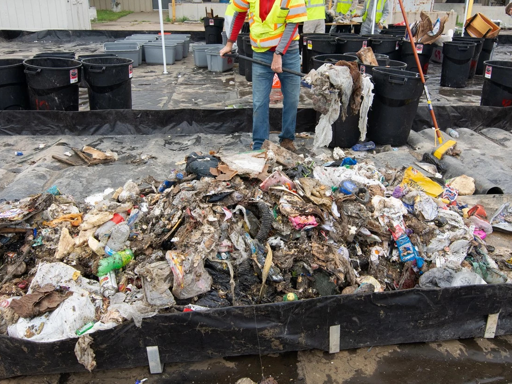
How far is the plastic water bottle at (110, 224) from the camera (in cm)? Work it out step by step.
Opposite edges: (96, 237), (123, 213)
True size ≈ 24.5 cm
Apparent size = √((123 - 96)² + (237 - 213)²) = 36 px
Focal length ≈ 430 px
Depth = focal length · true size / apparent size = 430 · 24.5 / 36 = 292.6 cm
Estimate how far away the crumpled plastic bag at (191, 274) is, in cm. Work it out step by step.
Opposite edges: (178, 250), (178, 298)
True size ≈ 27.8 cm
Apparent size = 298 - 250 = 48 px
Depth = focal length · true size / apparent size = 430 · 27.8 / 48 = 249.0 cm
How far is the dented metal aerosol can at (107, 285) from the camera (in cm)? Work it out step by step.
Opposite edges: (106, 274), (110, 296)
True size ≈ 13.5 cm
Apparent size = √((110 - 106)² + (296 - 274)²) = 22 px
Depth = focal length · true size / apparent size = 430 · 13.5 / 22 = 263.9 cm
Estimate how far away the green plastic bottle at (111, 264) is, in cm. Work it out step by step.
Opposite edges: (94, 272), (133, 254)
True size ≈ 26.5 cm
Apparent size = √((133 - 94)² + (272 - 254)²) = 43 px
Depth = focal length · true size / apparent size = 430 · 26.5 / 43 = 265.0 cm
